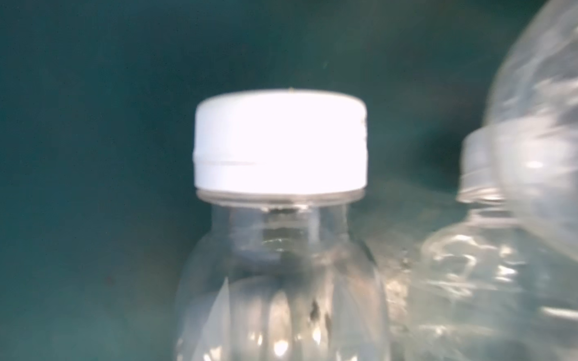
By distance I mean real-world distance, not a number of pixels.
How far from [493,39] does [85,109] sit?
158mm

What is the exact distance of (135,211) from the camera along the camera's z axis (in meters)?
0.113

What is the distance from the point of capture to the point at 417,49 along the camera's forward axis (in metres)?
0.112

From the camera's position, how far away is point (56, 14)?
0.103m

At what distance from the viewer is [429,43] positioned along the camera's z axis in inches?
4.40

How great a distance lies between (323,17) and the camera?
10.8 cm

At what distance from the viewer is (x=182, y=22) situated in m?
0.106

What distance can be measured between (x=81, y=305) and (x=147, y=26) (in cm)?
11.5

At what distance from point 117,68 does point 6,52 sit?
4.1 cm

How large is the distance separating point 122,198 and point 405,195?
11.9cm

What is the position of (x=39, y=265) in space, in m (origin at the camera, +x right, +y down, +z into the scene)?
(-0.111, 0.036, 0.114)

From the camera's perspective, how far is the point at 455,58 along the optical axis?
0.113 metres

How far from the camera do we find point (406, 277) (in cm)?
12.2

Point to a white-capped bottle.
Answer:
(279,290)

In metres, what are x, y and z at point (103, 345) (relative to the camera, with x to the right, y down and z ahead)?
(-0.089, 0.074, 0.120)
